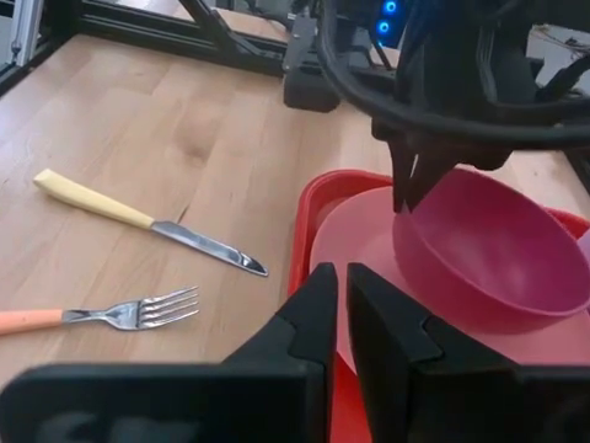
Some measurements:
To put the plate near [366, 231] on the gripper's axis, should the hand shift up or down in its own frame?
In the gripper frame, the vertical direction toward the plate near [366, 231] is down.

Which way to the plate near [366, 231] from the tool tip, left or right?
Pretty sure it's right.

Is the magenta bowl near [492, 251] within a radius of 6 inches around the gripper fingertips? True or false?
false

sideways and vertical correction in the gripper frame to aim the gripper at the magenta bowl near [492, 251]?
You'd move 6.0 inches to the right and 3.6 inches down.

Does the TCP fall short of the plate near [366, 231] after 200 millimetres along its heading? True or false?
true

